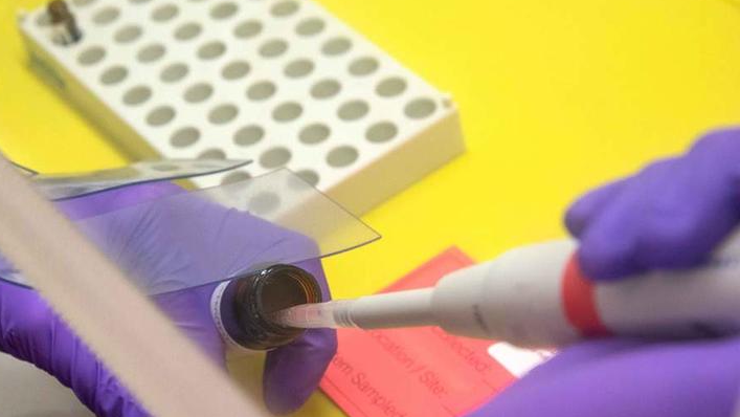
Q: Estimate the distance between the camera and the red paper label at (411, 374).
A: 22 inches
Q: Can I get the width of the small glass vial at (260, 306)?
A: 1 inch
